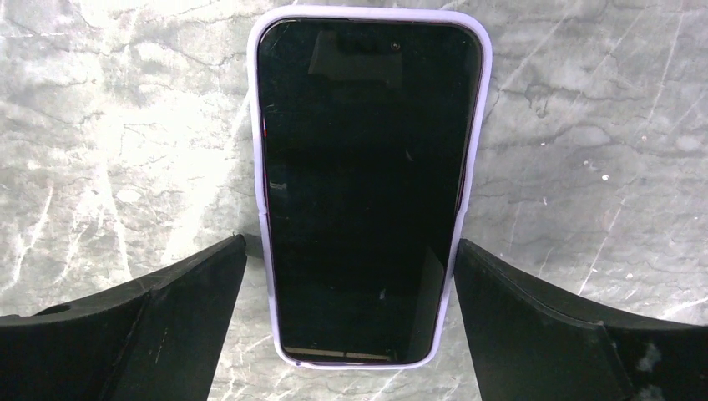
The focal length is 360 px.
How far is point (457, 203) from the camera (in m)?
0.141
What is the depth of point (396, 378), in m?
0.193
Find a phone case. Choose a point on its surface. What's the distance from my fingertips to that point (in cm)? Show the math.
Where the fingertips would meet: at (346, 244), depth ≈ 14.9 cm
Phone case: at (269, 18), depth ≈ 11.3 cm
Ahead = object depth − fingertip depth = 11.3 − 14.9 = -3.6 cm
Right of the fingertips ≈ -2.3 cm
Down from the fingertips ≈ -7.5 cm
Distance = √(ahead² + right² + down²) = √((-3.6)² + (-2.3)² + (-7.5)²) = 8.6 cm
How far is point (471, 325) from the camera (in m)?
0.122
